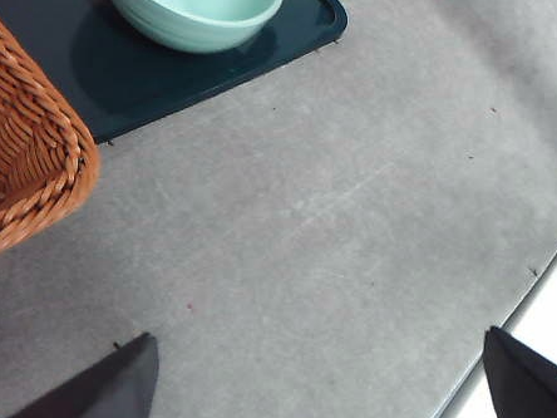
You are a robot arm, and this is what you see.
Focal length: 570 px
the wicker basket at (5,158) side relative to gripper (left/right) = left
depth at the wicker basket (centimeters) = 29
